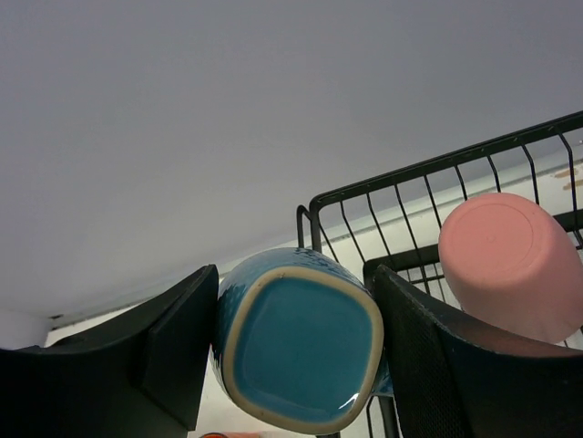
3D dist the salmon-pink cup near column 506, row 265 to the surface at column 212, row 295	13.8 centimetres.
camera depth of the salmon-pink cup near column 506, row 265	17.2 centimetres.
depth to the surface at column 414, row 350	9.6 centimetres.
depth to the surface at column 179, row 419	9.8 centimetres.
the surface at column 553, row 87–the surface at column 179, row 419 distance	48.4 centimetres.
